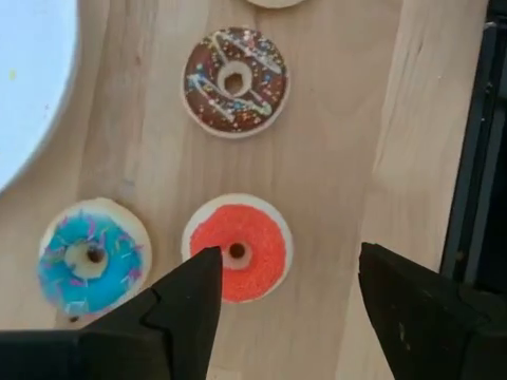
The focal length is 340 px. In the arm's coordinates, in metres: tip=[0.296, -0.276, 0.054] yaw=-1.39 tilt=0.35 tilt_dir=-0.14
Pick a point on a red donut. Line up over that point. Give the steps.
Red donut: at (240, 251)
Going straight down, the gripper lands at: (268, 235)
Gap right in the picture ≈ -0.012 m
Gap up in the picture ≈ -0.008 m
Picture right, in the arm's axes = (cos(yaw), sin(yaw)) = (cos(-1.39), sin(-1.39)) = (0.180, -0.984)
Picture up, in the arm's axes = (-sin(yaw), cos(yaw)) = (0.984, 0.180)
Move = gap right × picture right + gap up × picture up = -0.012 × (0.180, -0.984) + (-0.008) × (0.984, 0.180) = (-0.010, 0.010) m
New position = tip + move = (0.296, -0.276) + (-0.010, 0.010) = (0.286, -0.266) m
Distance to move = √((-0.010)² + 0.010²) = 0.014 m
Lined up before the move (within 0.02 m)? 0.014 < 0.02, so yes
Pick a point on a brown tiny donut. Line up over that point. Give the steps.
Brown tiny donut: at (233, 82)
Going straight down, the gripper lands at: (268, 235)
Gap right in the picture ≈ -0.015 m
Gap up in the picture ≈ 0.069 m
Picture right, in the arm's axes = (cos(yaw), sin(yaw)) = (cos(-1.39), sin(-1.39)) = (0.180, -0.984)
Picture up, in the arm's axes = (-sin(yaw), cos(yaw)) = (0.984, 0.180)
Move = gap right × picture right + gap up × picture up = -0.015 × (0.180, -0.984) + 0.069 × (0.984, 0.180) = (0.065, 0.027) m
New position = tip + move = (0.296, -0.276) + (0.065, 0.027) = (0.361, -0.249) m
Distance to move = √(0.065² + 0.027²) = 0.070 m
Lined up before the move (within 0.02 m)? 0.070 ≥ 0.02, so no
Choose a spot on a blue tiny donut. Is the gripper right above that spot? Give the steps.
Blue tiny donut: at (92, 257)
Going straight down, the gripper lands at: (268, 235)
Gap right in the picture ≈ -0.080 m
Gap up in the picture ≈ -0.012 m
Picture right, in the arm's axes = (cos(yaw), sin(yaw)) = (cos(-1.39), sin(-1.39)) = (0.180, -0.984)
Picture up, in the arm's axes = (-sin(yaw), cos(yaw)) = (0.984, 0.180)
Move = gap right × picture right + gap up × picture up = -0.080 × (0.180, -0.984) + (-0.012) × (0.984, 0.180) = (-0.026, 0.077) m
New position = tip + move = (0.296, -0.276) + (-0.026, 0.077) = (0.270, -0.199) m
Distance to move = √((-0.026)² + 0.077²) = 0.081 m
Lined up (within 0.02 m)? 0.081 ≥ 0.02, so no
